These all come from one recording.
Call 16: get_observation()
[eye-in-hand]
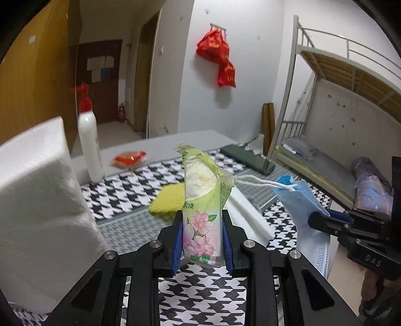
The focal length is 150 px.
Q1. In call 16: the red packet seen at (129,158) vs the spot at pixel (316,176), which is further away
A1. The spot at pixel (316,176).

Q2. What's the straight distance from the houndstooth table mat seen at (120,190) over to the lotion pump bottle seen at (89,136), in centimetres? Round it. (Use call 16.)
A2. 12cm.

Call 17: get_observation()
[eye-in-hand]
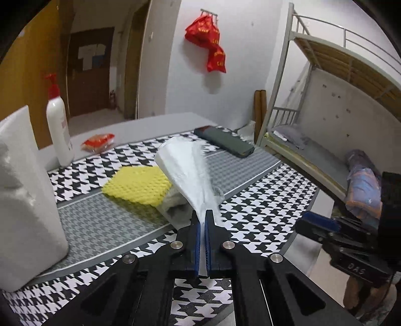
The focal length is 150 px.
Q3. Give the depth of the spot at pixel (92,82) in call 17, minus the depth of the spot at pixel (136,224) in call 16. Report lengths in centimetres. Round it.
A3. 211cm.

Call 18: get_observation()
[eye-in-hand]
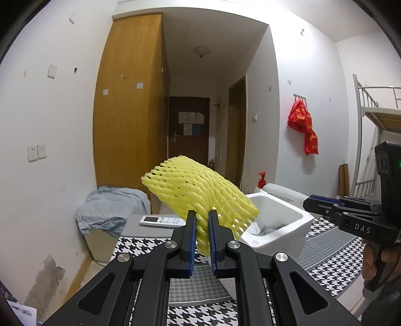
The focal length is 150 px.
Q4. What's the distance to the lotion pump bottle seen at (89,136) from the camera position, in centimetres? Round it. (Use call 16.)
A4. 22cm.

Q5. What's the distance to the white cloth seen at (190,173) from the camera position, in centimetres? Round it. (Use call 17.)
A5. 12cm.

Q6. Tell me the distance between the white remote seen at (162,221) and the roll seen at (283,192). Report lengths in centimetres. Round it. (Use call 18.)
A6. 42cm.

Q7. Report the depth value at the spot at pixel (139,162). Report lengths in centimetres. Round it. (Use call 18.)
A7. 137cm.

